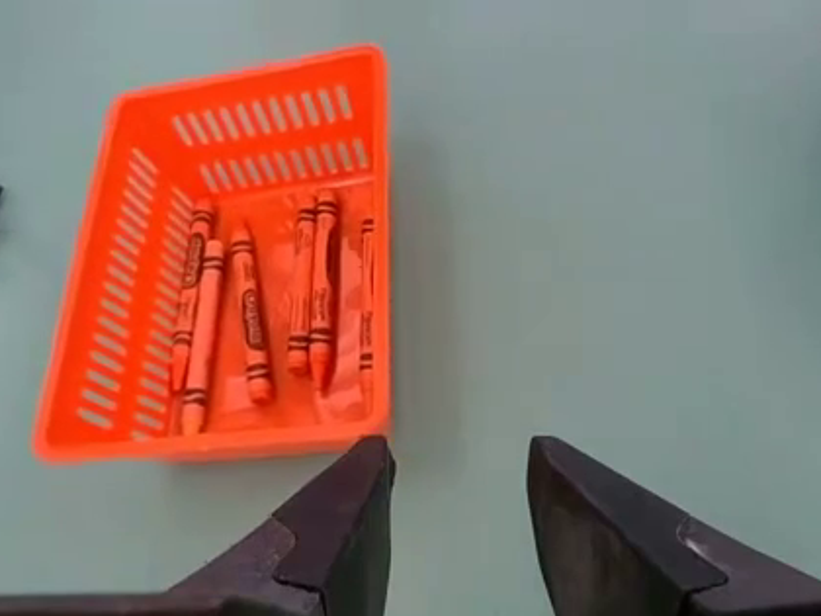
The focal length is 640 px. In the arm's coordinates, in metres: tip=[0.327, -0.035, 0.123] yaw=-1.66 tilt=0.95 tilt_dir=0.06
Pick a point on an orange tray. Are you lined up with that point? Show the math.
Orange tray: pixel (229, 274)
Going straight down, the gripper lands at: (504, 612)
Gap right in the picture: about -0.109 m
Gap up in the picture: about 0.144 m
Picture right, in the arm's axes = (cos(yaw), sin(yaw)) = (cos(-1.66), sin(-1.66)) = (-0.089, -0.996)
Picture up, in the arm's axes = (-sin(yaw), cos(yaw)) = (0.996, -0.089)
Move = gap right * picture right + gap up * picture up = -0.109 * (-0.089, -0.996) + 0.144 * (0.996, -0.089) = (0.153, 0.096) m
Goal = tip + move = (0.327, -0.035) + (0.153, 0.096) = (0.480, 0.061) m
Length of the move = sqrt(0.153^2 + 0.096^2) = 0.181 m
Lined up (within 0.02 m)? 0.181 >= 0.02, so no
